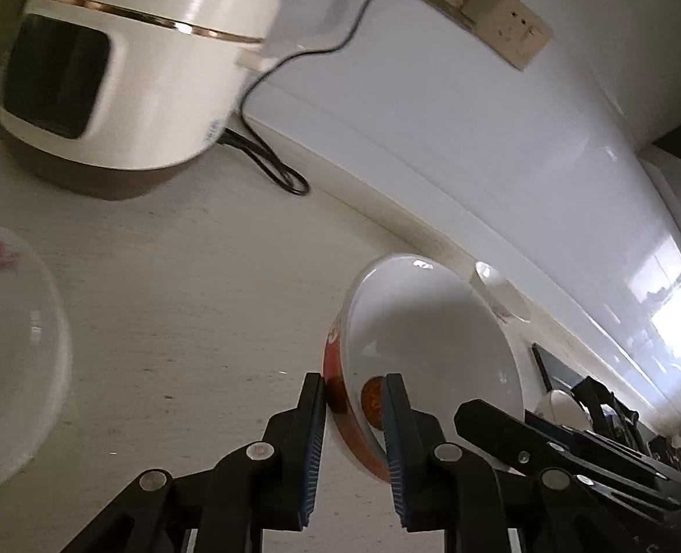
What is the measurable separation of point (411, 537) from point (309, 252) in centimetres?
28.6

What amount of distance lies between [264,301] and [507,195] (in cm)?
41.8

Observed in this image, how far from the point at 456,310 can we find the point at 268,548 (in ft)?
0.536

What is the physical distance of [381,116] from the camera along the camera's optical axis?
465 mm

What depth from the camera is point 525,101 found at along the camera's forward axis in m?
0.420

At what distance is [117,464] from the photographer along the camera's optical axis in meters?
0.136

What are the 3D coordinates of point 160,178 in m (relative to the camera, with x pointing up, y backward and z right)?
(0.095, -0.304, -0.174)

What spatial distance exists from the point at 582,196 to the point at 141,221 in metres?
0.619

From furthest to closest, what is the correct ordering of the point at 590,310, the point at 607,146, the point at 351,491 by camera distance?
the point at 590,310 > the point at 607,146 > the point at 351,491

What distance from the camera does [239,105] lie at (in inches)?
18.47

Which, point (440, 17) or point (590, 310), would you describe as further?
point (590, 310)

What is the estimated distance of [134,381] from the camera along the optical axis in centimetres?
17.5

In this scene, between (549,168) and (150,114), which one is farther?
(549,168)

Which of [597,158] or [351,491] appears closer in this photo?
[351,491]

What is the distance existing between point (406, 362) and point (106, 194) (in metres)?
0.268

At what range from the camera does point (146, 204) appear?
285 millimetres

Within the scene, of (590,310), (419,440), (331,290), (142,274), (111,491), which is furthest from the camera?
(590,310)

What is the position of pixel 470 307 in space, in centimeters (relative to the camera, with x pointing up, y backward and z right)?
(-1.6, -17.1, 6.6)

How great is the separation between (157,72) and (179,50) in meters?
0.022

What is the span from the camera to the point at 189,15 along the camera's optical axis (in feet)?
0.591

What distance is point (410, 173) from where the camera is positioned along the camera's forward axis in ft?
1.658

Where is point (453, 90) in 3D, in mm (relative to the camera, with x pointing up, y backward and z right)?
(262, -430, 155)

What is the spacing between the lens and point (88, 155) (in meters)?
0.203
